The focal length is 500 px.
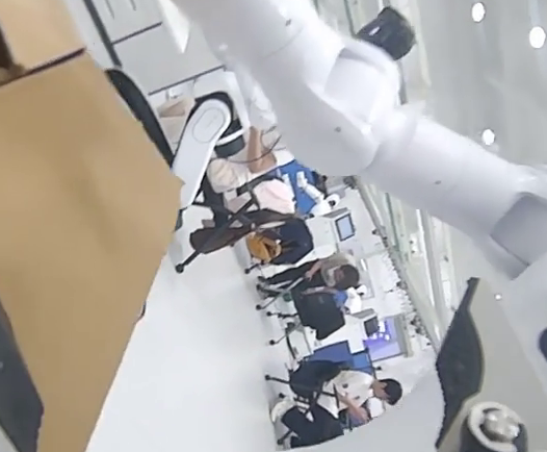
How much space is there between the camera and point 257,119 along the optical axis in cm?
196.0

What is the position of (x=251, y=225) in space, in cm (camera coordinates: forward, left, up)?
(313.1, 13.7, 0.2)

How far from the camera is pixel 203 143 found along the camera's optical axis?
2063 millimetres

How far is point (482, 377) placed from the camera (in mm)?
93

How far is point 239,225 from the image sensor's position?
3075 millimetres

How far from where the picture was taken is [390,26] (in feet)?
6.63

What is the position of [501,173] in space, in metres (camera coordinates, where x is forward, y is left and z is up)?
(0.523, -0.227, 0.052)

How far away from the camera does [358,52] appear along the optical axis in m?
0.46

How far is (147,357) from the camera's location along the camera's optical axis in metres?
2.29

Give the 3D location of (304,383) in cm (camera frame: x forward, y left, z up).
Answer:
(429.6, -27.3, -137.2)

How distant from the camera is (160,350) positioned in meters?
2.49

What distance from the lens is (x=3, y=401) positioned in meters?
0.09
